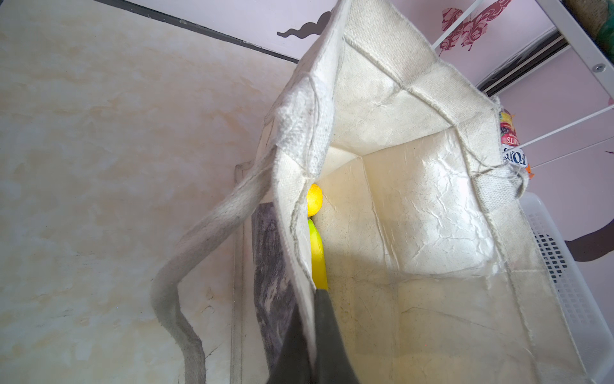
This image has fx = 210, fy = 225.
Taking depth into account, point <557, 305> and the banana at <317, 256> are 257 mm apart.
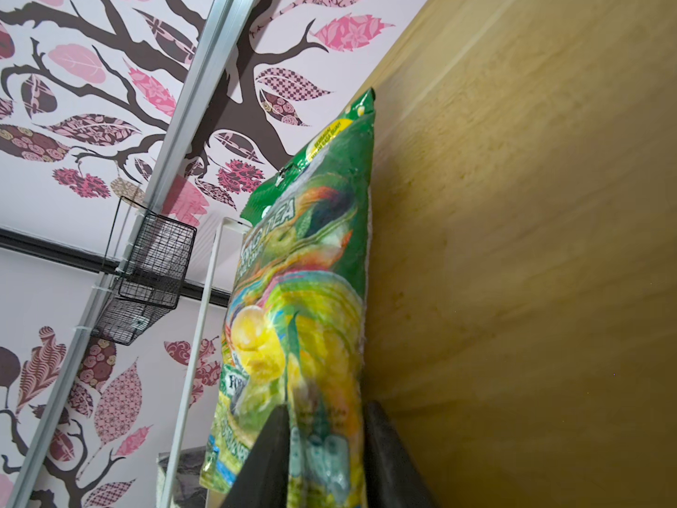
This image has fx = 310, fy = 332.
Taking depth into account, point <487, 504> and point <621, 29> are 108 mm apart.
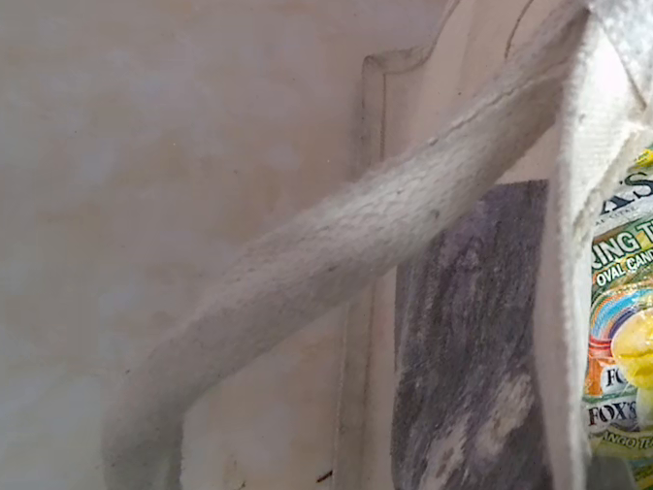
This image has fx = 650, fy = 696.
Taking depth into account, point <625, 477> and point <170, 169> are 300 mm apart.
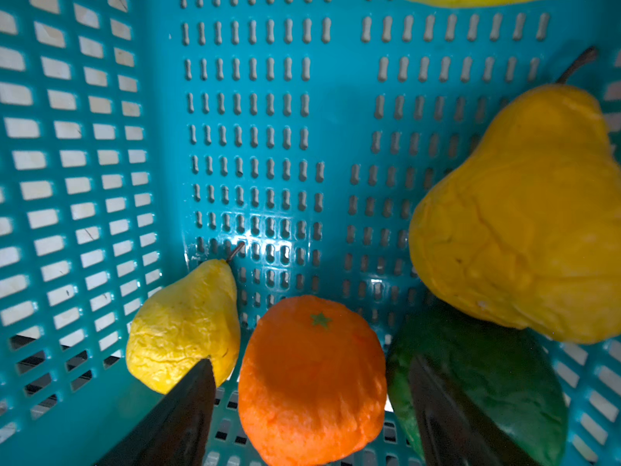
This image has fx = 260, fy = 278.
Taking depth into account, the teal basket at <272, 120> and the orange at <309, 403> are 120 mm apart.
